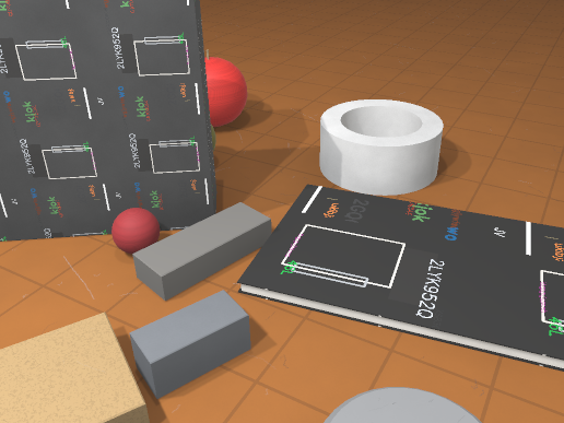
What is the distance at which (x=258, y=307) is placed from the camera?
1.220 feet

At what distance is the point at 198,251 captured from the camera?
1.277 feet

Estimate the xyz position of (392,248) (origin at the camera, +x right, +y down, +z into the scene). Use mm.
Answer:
(82, 27, 408)

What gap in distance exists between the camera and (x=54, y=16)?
358 mm

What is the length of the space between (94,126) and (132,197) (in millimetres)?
63

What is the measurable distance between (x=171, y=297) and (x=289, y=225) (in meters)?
0.109

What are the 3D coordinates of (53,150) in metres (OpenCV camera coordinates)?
(-0.166, -0.045, 0.407)

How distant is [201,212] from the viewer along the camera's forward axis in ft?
1.461

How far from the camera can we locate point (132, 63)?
0.378 meters

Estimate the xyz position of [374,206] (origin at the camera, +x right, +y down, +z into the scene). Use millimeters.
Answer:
(77, -5, 459)

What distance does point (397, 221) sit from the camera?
17.28 inches

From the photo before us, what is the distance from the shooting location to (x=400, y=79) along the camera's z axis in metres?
0.762

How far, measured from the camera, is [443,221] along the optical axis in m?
0.437

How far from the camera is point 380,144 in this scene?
1.542 ft
